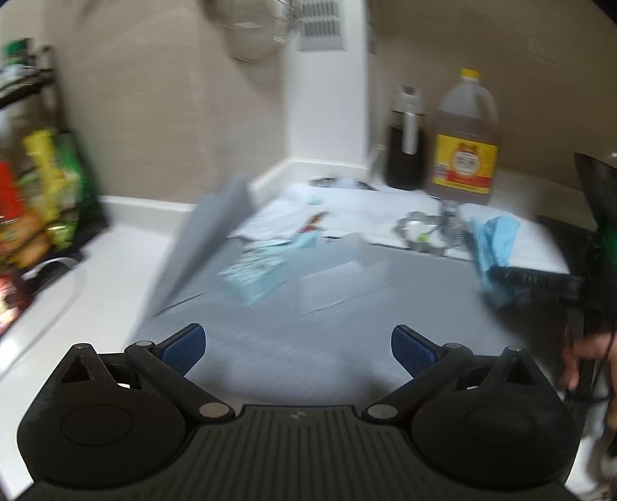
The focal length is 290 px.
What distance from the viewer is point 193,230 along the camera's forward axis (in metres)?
0.330

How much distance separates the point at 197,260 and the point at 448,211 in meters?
0.376

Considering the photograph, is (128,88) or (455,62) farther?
(455,62)

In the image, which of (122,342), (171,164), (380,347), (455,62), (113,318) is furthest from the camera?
(455,62)

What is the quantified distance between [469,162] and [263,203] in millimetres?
372

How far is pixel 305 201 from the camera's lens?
477 millimetres

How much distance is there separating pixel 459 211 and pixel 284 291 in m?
0.310

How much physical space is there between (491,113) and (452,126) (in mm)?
91

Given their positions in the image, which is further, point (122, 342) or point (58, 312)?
point (58, 312)

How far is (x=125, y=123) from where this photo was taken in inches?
13.43

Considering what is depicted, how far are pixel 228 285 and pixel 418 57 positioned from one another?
0.552 metres

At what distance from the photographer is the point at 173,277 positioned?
0.298 m

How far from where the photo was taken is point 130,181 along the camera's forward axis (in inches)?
16.35

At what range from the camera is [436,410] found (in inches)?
2.21

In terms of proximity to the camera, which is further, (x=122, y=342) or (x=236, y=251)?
(x=236, y=251)

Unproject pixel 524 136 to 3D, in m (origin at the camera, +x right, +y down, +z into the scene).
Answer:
(0.477, -0.260, 0.438)

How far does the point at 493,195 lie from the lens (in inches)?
19.77

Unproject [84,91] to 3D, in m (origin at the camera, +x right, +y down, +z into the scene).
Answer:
(-0.373, -0.287, 0.325)

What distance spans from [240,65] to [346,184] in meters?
0.276

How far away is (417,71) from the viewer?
18.13 inches

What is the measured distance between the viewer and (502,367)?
7.2cm

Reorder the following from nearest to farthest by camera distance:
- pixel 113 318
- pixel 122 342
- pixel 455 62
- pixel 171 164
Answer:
pixel 122 342
pixel 113 318
pixel 171 164
pixel 455 62

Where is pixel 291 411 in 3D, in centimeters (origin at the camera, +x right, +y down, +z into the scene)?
(-0.2, 3.5, 6.0)
